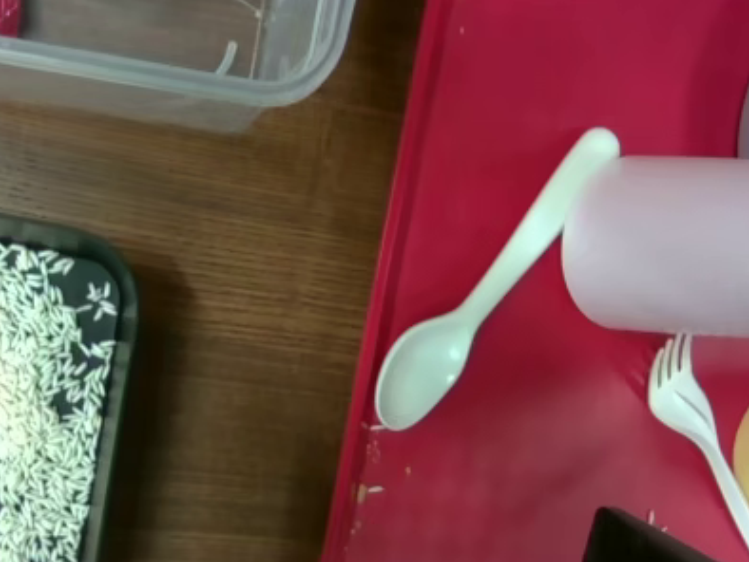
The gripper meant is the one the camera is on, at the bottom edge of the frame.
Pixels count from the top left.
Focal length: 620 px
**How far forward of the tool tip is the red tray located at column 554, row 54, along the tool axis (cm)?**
The red tray located at column 554, row 54 is 21.9 cm ahead.

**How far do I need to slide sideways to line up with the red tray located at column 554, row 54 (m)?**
Around 0.113 m right.

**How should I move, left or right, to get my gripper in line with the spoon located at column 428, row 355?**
I'm going with right.

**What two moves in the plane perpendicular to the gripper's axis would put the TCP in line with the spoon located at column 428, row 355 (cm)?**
The gripper should go 5.8 cm right and 5.6 cm down.

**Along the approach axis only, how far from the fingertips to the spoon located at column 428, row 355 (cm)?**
Estimated 15.7 cm.

